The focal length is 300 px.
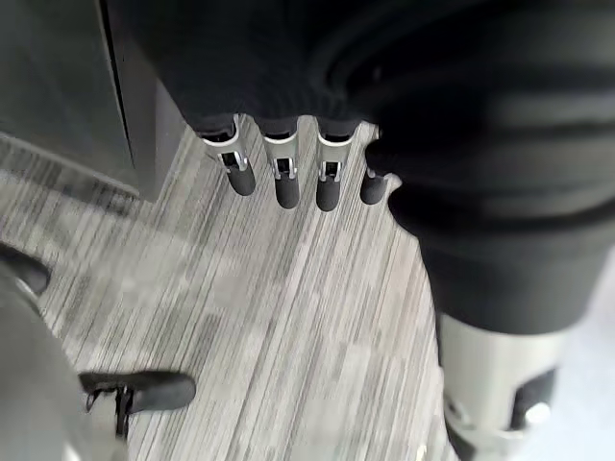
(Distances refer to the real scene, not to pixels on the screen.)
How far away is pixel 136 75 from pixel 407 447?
3.051ft

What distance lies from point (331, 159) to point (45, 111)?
0.200 meters

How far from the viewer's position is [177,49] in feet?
0.212

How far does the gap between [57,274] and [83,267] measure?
0.111 ft

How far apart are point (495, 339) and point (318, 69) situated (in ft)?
0.246

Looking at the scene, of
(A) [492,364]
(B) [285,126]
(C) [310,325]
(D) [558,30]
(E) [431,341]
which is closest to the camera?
(D) [558,30]

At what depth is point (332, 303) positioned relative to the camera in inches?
26.96

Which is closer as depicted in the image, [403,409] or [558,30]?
[558,30]

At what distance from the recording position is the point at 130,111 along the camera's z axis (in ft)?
0.569

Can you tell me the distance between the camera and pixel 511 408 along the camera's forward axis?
0.087 meters

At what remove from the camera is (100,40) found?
122 mm

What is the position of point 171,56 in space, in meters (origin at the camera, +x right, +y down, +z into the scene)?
(-0.032, -0.043, 0.067)

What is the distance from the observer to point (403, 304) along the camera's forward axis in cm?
79.6

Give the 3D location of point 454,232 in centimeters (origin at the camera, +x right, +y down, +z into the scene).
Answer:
(2.9, -0.3, 6.2)

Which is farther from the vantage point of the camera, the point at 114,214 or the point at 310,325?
the point at 310,325

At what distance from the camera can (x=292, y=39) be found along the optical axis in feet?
0.183

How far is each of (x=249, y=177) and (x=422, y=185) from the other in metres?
0.111

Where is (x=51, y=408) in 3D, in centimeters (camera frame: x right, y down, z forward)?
(-13.6, 8.4, 15.3)

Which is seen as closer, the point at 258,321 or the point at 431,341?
the point at 258,321

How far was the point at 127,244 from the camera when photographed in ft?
1.647

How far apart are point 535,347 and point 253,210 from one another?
57.5cm

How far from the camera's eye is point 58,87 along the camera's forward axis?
167 mm

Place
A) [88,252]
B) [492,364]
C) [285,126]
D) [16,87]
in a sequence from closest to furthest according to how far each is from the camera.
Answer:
[492,364], [285,126], [16,87], [88,252]
